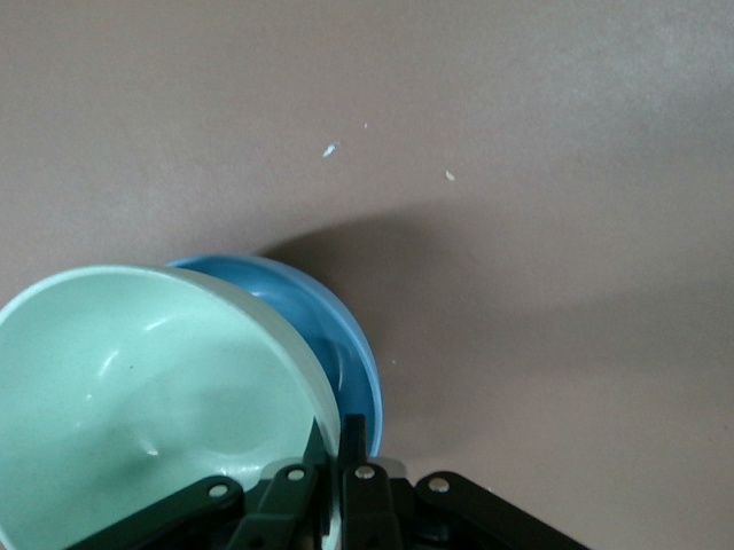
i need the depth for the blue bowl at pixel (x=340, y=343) 19.7 cm
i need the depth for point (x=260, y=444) 18.5 cm
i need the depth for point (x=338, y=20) 19.3 cm
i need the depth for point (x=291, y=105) 20.5 cm
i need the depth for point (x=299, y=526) 9.5 cm
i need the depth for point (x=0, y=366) 14.4 cm
